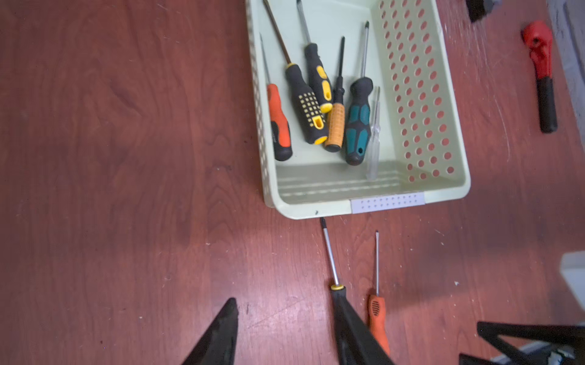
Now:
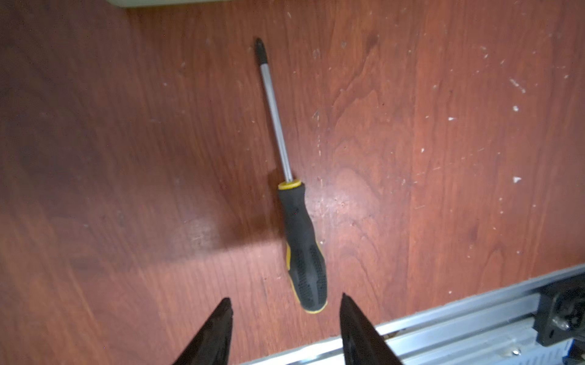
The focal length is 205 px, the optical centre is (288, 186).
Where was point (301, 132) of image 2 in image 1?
[340, 258]
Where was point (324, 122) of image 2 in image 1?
[351, 252]
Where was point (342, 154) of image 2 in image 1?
[361, 269]
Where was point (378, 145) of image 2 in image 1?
[378, 264]
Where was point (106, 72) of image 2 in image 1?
[258, 232]
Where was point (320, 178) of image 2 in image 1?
[351, 283]
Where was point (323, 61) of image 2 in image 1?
[349, 224]
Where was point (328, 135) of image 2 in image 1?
[353, 259]
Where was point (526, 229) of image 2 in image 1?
[473, 316]
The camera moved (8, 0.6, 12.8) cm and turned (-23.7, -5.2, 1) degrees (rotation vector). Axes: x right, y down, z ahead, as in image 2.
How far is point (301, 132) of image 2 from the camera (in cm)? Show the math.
Same point in image 1: (340, 258)
Lens distortion: small
With the camera's turn undone = (340, 258) rotated by (23.7, 5.2, -1) degrees = (358, 170)
Shift in x = 358 - 301 = 57 px
Pixels from centre = 358 - 288 = 70 px
Depth = (focal length * move right - pixels from centre * move ahead) / shift = (205 * 8 - 70 * 12.8) / 57 = (1640 - 896) / 57 = 744 / 57 = 13.1 cm
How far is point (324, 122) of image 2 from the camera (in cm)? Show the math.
Same point in image 1: (351, 252)
Lens distortion: small
With the camera's turn undone = (351, 252) rotated by (23.7, 5.2, -1) degrees = (369, 164)
Shift in x = 369 - 324 = 45 px
Pixels from centre = 369 - 288 = 81 px
Depth = (focal length * move right - pixels from centre * move ahead) / shift = (205 * 8 - 81 * 12.8) / 45 = (1640 - 1036.8) / 45 = 603.2 / 45 = 13.4 cm
